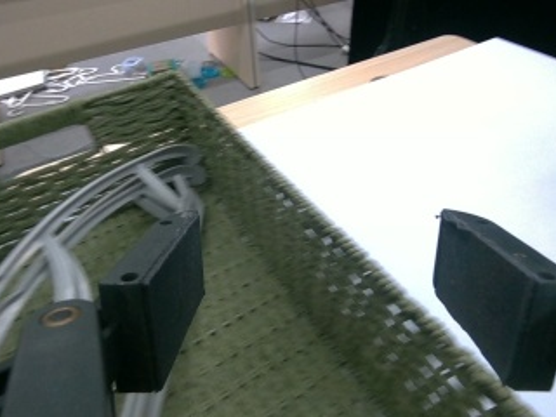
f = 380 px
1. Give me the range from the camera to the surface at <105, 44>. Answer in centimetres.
140 centimeters
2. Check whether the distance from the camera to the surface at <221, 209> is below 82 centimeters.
yes
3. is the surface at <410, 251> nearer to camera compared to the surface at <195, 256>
no
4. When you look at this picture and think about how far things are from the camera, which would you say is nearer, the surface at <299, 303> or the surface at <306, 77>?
the surface at <299, 303>
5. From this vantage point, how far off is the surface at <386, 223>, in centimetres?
36 centimeters
